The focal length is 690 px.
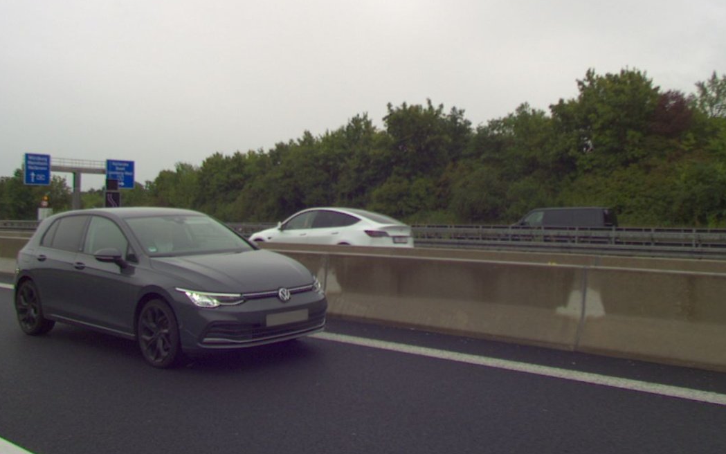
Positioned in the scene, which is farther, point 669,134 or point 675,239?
point 669,134

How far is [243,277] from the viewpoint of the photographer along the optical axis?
24.9ft

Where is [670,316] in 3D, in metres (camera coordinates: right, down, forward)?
(2.80, 0.79, 6.40)

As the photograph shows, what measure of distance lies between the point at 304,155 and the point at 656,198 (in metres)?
41.1

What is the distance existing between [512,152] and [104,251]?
2019 inches

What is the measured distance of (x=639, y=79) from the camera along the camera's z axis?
53.2 m

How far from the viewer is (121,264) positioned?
22.8 ft

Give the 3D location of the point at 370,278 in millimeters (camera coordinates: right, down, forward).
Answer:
(96, 629, 8751)

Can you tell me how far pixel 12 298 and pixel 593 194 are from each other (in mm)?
46896

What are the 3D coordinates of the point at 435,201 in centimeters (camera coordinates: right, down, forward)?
(650, -224, 6186)

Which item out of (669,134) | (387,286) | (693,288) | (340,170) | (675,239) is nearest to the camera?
(693,288)

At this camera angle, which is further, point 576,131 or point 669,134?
point 576,131

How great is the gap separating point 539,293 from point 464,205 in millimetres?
49546

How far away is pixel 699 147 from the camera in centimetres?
4765

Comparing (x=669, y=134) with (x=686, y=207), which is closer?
(x=686, y=207)

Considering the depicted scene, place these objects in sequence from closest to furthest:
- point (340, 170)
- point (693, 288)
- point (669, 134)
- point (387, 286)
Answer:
point (693, 288), point (387, 286), point (669, 134), point (340, 170)

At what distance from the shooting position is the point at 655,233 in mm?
21469

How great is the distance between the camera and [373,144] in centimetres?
6985

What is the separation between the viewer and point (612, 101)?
50323 mm

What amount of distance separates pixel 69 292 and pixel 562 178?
5054cm

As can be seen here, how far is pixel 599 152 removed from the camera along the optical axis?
167ft

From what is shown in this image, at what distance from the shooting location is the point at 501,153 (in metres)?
63.5

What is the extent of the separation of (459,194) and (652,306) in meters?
50.1
